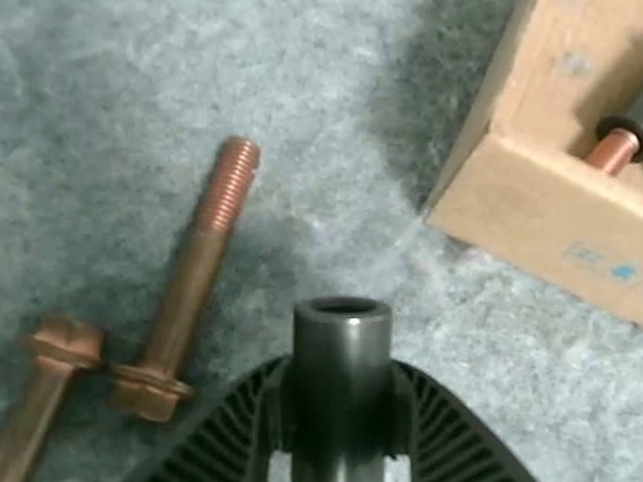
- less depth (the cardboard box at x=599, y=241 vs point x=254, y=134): The cardboard box at x=599, y=241.
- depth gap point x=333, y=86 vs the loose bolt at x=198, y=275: 2.6 centimetres.
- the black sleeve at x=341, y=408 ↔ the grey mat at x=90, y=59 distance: 11.9 centimetres.
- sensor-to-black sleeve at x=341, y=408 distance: 10.9 centimetres.
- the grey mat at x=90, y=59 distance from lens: 17.0 centimetres.
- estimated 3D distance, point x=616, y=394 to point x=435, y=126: 8.8 centimetres.
